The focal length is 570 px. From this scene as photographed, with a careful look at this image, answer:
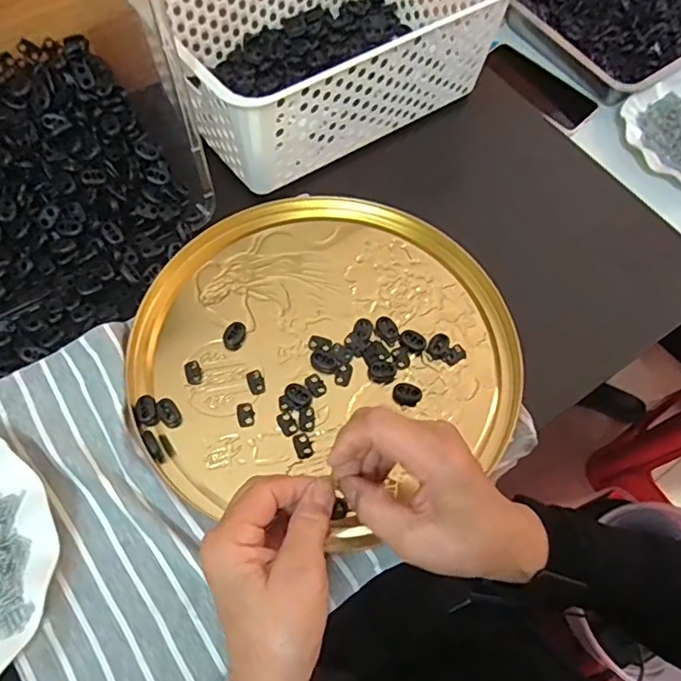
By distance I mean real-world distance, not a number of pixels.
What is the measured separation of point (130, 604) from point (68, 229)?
0.971ft

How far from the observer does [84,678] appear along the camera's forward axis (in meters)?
0.34

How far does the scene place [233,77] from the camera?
0.59 m

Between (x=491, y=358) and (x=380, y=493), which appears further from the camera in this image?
(x=491, y=358)

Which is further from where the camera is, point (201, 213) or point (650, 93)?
point (650, 93)

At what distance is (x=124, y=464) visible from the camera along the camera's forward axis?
0.40m

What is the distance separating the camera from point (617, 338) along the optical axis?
635mm

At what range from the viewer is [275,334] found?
0.46 metres

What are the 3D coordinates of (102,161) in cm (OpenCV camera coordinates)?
(-19.7, -14.5, 48.6)

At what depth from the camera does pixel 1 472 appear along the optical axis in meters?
0.38

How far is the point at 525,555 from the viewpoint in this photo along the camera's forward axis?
0.31 meters

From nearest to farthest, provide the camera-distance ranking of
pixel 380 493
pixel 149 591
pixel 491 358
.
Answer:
pixel 380 493 → pixel 149 591 → pixel 491 358

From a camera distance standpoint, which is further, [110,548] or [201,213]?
[201,213]

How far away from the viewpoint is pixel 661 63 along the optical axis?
801 millimetres

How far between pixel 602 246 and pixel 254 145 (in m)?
0.37

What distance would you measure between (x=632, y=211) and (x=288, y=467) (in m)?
0.42

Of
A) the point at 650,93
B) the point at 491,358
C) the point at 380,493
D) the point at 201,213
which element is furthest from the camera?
the point at 650,93

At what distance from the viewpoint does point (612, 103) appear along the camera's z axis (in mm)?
772

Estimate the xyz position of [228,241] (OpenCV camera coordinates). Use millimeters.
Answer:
(-97, -83, 502)

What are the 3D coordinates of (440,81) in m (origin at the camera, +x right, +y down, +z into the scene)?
(0.095, -0.244, 0.573)

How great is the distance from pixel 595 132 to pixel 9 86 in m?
0.66

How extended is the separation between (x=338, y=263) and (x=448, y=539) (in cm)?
27.0

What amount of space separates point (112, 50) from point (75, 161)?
11.1 cm
